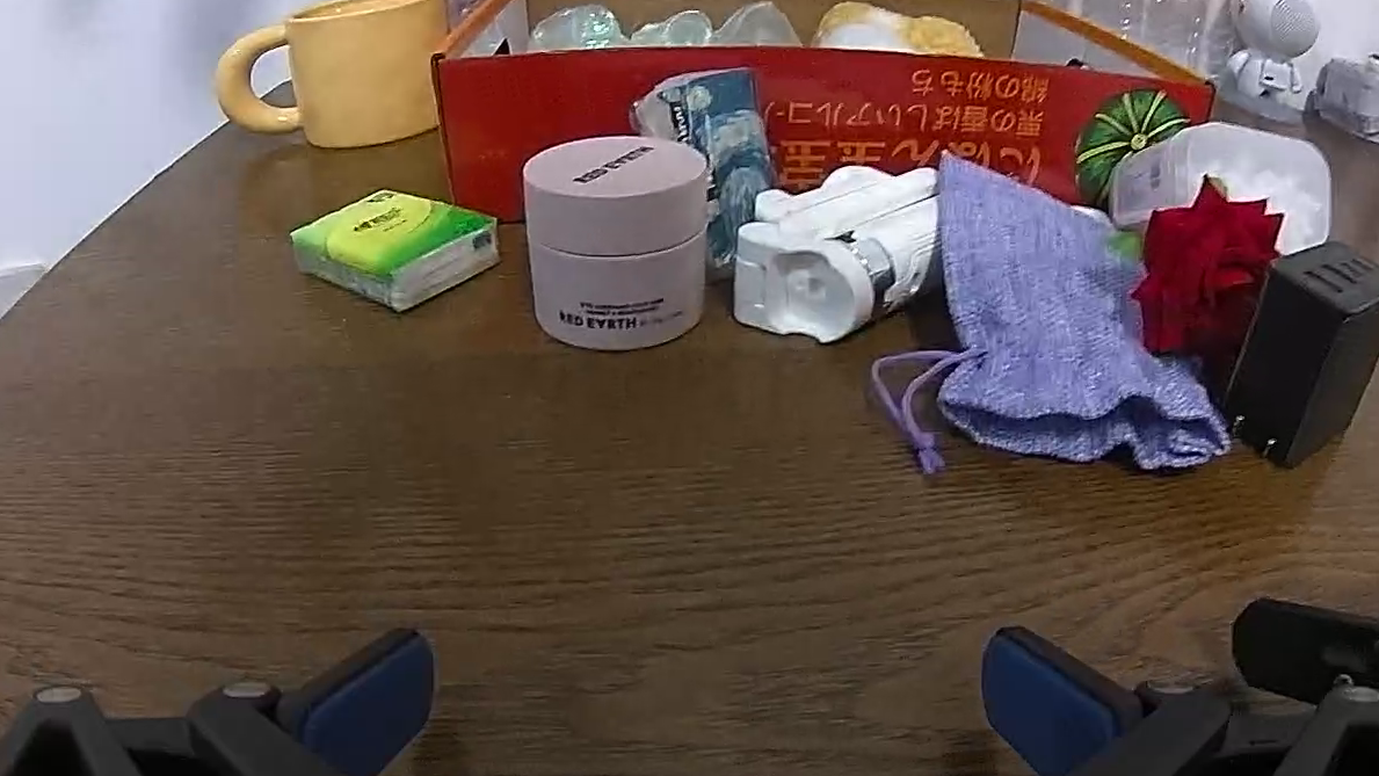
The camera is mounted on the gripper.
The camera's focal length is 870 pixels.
**Question:** Which of the image's two halves, right or left, should you print if you want the purple drawstring pouch out of the print?
**Answer:** left

**Question:** Would cropping away the left half of this picture keep the yellow mug in view?
**Answer:** no

**Question:** Would the yellow mug take up more of the picture if it were relocated to the black charger's position?
**Answer:** yes

**Question:** If air were blown at the red cardboard box @ x=951, y=143 from the outside inward toward the photo's middle, which way would the red cardboard box @ x=951, y=143 be pushed, left or right?
**Answer:** left

**Question:** If this photo were printed as a transparency, would the green tissue pack appear on the left or right when viewed face-down?
**Answer:** right

**Question:** A curtain is raised over the photo from its bottom edge. Which of the black charger or the yellow mug gets covered first?
**Answer:** the black charger

